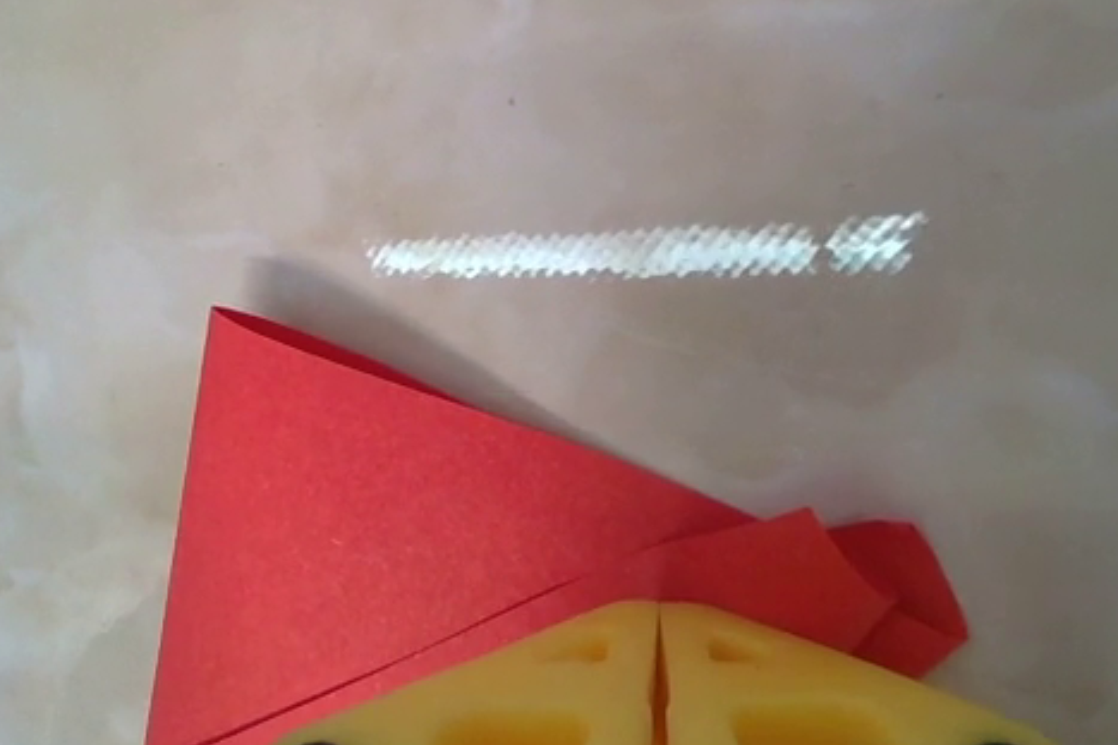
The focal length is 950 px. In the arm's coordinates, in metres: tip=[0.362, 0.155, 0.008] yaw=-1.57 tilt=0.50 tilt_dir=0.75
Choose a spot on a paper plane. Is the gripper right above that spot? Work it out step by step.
Paper plane: at (377, 497)
Where the gripper would land: (671, 639)
Gap right in the picture ~ -0.034 m
Gap up in the picture ~ 0.011 m
Picture right, in the arm's axes = (cos(yaw), sin(yaw)) = (cos(-1.57), sin(-1.57)) = (0.001, -1.000)
Picture up, in the arm's axes = (-sin(yaw), cos(yaw)) = (1.000, 0.001)
Move = gap right * picture right + gap up * picture up = -0.034 * (0.001, -1.000) + 0.011 * (1.000, 0.001) = (0.011, 0.034) m
Goal = tip + move = (0.362, 0.155) + (0.011, 0.034) = (0.373, 0.189) m
Length of the move = sqrt(0.011**2 + 0.034**2) = 0.036 m
Lined up (within 0.02 m)? 0.036 >= 0.02, so no
